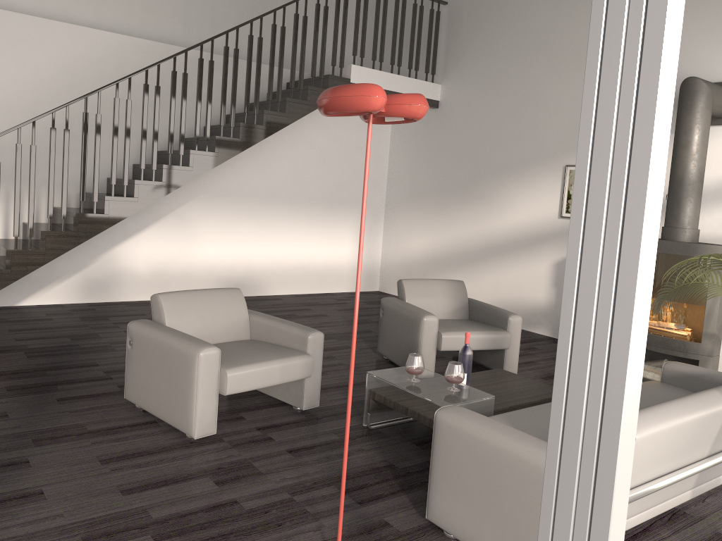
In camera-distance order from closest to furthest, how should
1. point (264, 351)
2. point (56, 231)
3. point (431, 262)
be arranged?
point (264, 351) < point (56, 231) < point (431, 262)

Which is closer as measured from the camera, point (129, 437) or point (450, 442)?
point (450, 442)

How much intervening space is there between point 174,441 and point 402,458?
1.26m

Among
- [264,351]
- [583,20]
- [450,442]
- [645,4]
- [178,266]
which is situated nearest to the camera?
[645,4]

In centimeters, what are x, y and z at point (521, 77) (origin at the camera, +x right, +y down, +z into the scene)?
(190, -200, 739)

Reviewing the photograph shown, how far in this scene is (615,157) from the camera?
1156 mm

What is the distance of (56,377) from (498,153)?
17.9 ft

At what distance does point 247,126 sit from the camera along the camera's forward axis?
6.84 metres

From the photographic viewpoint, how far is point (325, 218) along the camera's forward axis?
8.79m

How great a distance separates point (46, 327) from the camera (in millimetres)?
5744

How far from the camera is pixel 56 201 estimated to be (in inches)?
264

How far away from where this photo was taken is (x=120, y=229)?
7134mm

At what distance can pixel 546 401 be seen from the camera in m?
3.91

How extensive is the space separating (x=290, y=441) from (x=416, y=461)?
721mm

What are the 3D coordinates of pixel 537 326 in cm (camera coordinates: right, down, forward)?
(203, 92, 717)

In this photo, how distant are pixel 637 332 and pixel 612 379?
0.10 metres

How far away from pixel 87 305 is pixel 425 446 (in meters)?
4.71

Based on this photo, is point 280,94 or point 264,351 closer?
point 264,351

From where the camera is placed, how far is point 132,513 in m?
2.67

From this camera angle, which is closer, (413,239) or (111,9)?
(111,9)

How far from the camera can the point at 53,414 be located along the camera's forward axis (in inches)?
145

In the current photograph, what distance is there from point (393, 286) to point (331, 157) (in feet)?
6.88

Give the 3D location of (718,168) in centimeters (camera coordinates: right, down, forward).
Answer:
(322, -70, 562)
